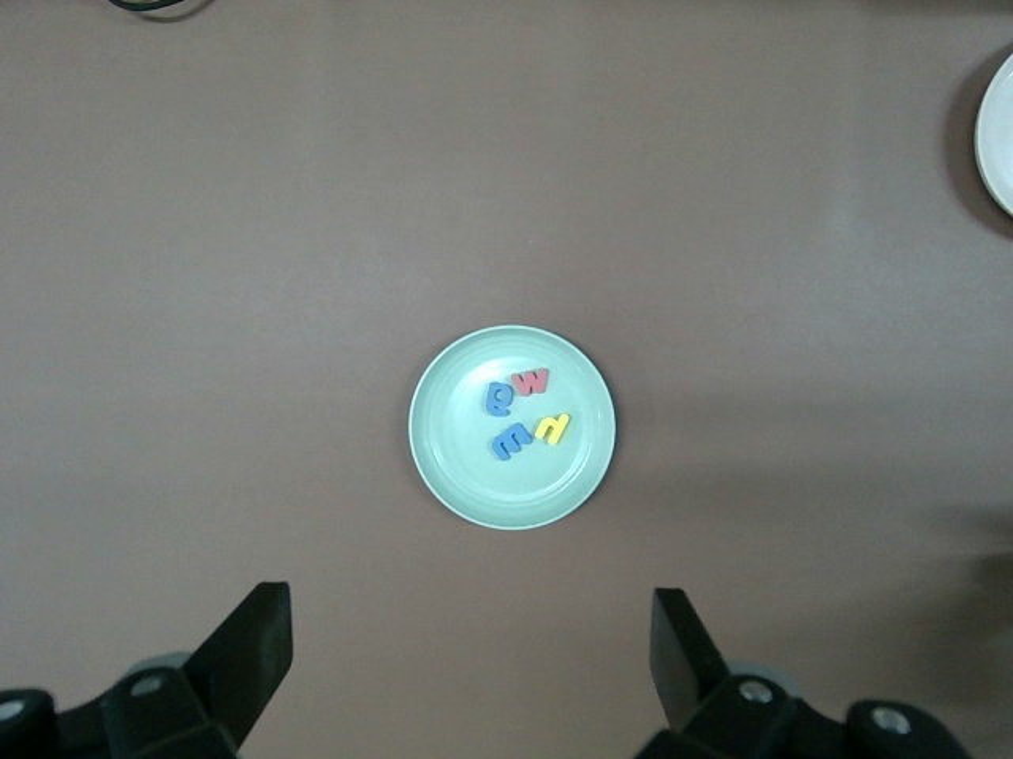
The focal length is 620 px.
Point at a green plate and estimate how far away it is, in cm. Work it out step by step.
Location: (512, 465)
Opposite edges: (409, 427), (614, 427)
Apparent span = 614 - 409 = 205 px
True span ≈ 20.0 cm
Depth = focal length * true span / apparent span = 620 * 20.0 / 205 = 60.5 cm
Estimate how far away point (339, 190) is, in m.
0.610
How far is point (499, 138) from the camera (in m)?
0.602
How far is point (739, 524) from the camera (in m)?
0.617
